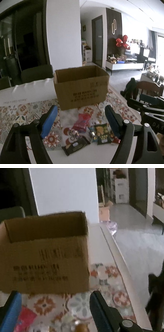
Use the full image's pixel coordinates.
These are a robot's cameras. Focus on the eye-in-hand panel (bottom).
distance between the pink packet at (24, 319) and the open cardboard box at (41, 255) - 13 cm
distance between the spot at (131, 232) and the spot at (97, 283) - 195 cm
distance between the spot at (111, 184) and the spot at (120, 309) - 359 cm
